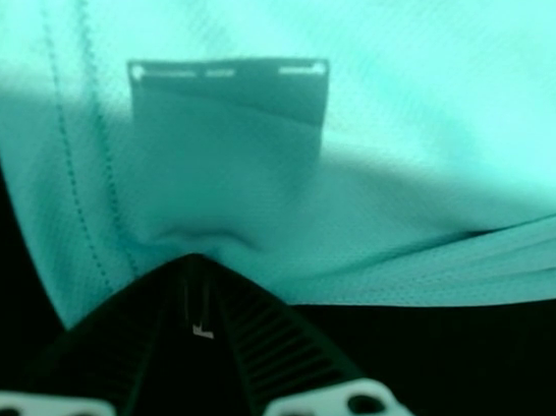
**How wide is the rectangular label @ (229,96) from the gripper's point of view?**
approximately 4.8 cm

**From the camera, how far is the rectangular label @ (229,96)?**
approximately 10.8 cm

